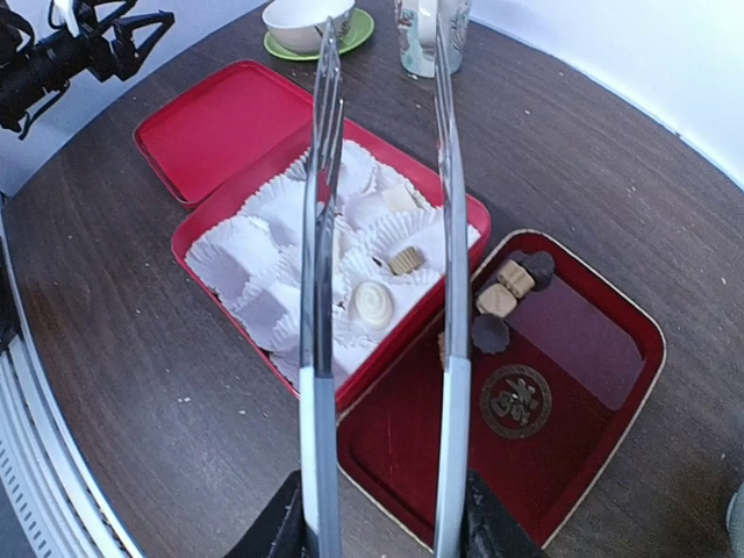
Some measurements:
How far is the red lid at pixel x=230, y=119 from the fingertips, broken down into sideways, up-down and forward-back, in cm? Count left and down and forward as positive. (17.4, -8.9, 38.8)
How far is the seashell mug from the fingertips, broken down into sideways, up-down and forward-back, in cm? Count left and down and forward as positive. (-3.5, -19.7, 36.4)
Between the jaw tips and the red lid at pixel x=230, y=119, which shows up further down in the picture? the jaw tips
